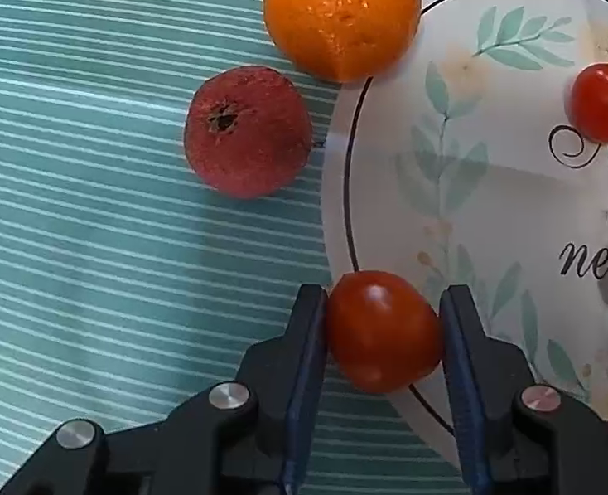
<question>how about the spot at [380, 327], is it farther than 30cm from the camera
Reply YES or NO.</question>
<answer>NO</answer>
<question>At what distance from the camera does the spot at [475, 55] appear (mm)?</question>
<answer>It's roughly 158mm from the lens.</answer>
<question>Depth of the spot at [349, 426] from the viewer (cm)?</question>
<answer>About 13.1cm.</answer>
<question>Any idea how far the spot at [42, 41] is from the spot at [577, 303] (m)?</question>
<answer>Best guess: 0.193m.</answer>
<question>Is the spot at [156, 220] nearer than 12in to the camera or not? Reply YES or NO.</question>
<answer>YES</answer>
